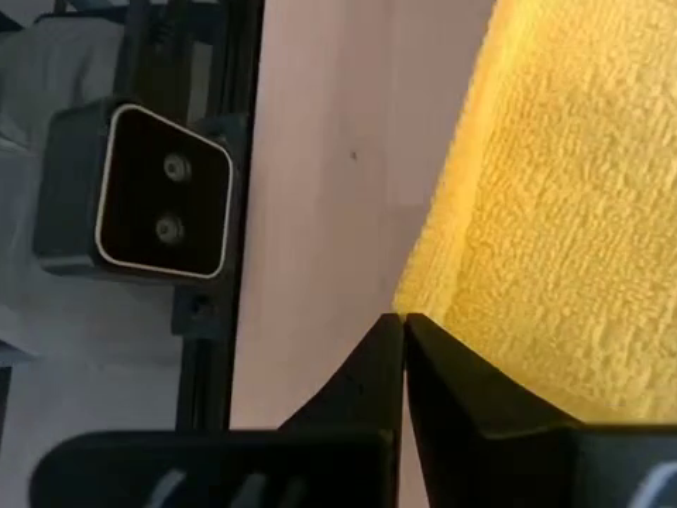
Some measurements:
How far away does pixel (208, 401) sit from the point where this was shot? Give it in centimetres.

Looks like 15.4 centimetres.

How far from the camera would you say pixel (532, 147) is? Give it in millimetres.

It's about 123 millimetres away.

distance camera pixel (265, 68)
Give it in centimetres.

It's roughly 16.6 centimetres from the lens.

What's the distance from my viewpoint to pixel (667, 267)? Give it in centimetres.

It's 10.6 centimetres away.

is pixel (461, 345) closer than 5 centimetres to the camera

no

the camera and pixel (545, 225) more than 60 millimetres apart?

yes

